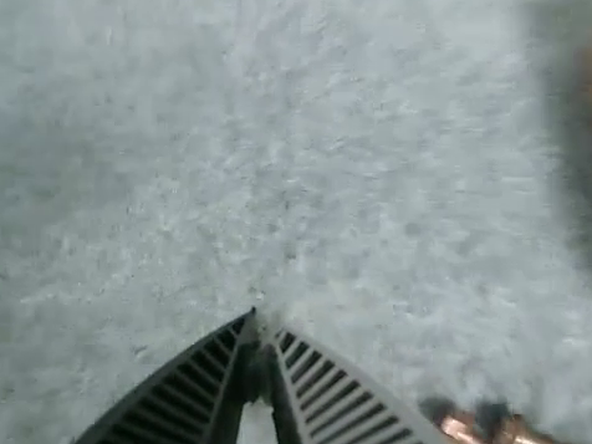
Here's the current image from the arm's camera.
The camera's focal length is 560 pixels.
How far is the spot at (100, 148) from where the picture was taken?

32.5 centimeters

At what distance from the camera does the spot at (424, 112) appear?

30.2 centimeters

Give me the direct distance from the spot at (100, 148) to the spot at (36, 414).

15.2 centimeters

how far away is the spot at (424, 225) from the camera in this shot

29.2 centimeters

